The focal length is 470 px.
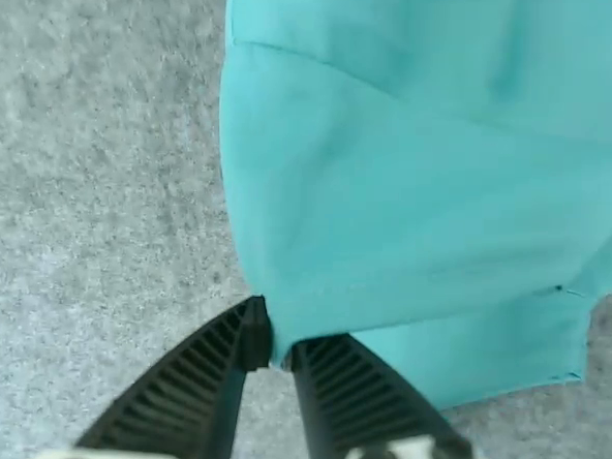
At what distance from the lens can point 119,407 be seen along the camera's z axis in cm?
8.7

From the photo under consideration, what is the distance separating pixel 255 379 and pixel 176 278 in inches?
2.73

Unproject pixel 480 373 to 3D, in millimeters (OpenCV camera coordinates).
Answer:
(82, 68, 221)

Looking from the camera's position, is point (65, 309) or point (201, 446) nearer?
point (201, 446)

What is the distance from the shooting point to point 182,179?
0.224 metres

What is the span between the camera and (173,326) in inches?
9.59

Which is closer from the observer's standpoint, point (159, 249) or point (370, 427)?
point (370, 427)

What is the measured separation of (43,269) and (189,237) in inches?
3.06

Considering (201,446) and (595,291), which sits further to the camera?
(595,291)

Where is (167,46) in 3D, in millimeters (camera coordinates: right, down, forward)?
(-61, -82, 209)

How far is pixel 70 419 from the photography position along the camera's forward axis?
25.9 centimetres

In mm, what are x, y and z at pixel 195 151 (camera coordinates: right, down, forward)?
(-52, -37, 221)

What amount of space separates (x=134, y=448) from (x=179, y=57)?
176 mm

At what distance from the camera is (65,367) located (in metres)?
0.250

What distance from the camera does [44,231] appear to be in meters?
0.232

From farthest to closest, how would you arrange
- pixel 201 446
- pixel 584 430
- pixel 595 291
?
pixel 584 430 > pixel 595 291 > pixel 201 446

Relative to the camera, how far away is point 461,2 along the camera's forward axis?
188 millimetres

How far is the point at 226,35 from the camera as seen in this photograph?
0.665ft

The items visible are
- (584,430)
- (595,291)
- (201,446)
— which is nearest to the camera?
(201,446)

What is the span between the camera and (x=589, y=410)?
254 millimetres

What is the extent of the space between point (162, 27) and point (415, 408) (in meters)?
0.190

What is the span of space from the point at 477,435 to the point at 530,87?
0.601 feet

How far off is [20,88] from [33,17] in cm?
3.2
